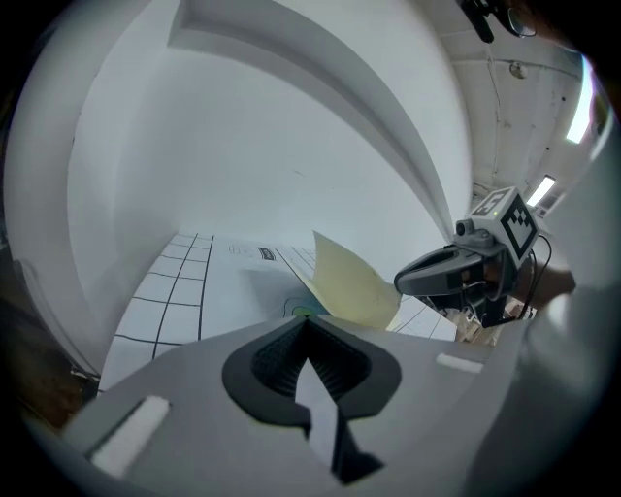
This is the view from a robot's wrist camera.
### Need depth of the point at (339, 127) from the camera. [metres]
0.48

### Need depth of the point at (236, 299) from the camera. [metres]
0.23

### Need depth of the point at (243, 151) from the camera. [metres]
0.37

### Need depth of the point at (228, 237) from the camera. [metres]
0.45

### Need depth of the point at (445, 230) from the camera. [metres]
2.04

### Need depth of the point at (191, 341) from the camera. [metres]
0.13

